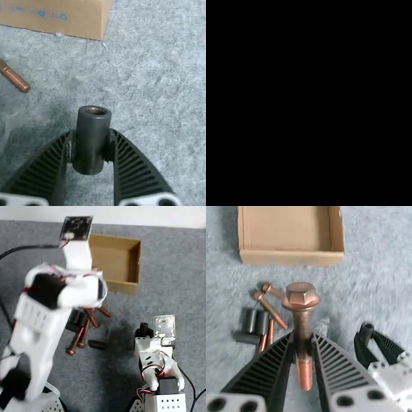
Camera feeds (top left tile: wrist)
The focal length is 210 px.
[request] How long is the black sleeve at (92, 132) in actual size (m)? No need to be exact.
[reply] My estimate is 0.04 m.
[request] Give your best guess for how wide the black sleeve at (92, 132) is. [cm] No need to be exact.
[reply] Looks like 2 cm.
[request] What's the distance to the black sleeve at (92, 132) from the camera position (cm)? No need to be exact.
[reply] 11 cm from the camera.
